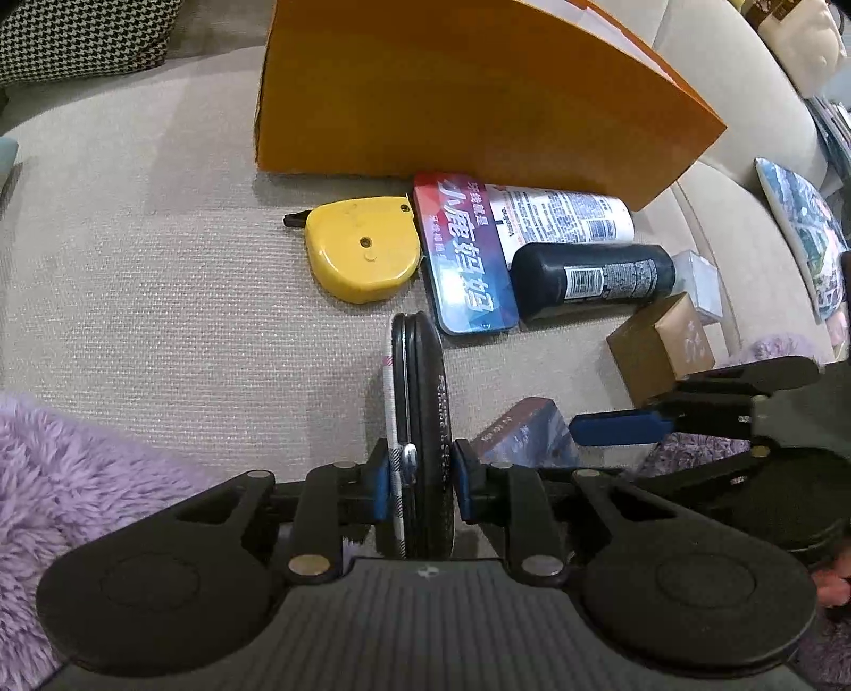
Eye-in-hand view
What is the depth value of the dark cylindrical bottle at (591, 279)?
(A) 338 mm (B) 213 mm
(B) 213 mm
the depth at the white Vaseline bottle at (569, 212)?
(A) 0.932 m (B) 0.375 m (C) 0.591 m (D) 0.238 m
(D) 0.238 m
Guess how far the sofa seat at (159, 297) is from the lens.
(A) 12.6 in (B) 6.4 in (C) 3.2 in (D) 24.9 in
(B) 6.4 in
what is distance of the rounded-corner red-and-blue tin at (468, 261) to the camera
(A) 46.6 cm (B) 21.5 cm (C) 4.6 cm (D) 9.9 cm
(B) 21.5 cm
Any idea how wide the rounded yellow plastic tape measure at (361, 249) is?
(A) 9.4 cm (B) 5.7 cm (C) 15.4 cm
(B) 5.7 cm
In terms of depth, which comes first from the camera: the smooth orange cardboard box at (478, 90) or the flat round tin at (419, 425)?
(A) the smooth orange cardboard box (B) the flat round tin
(B) the flat round tin
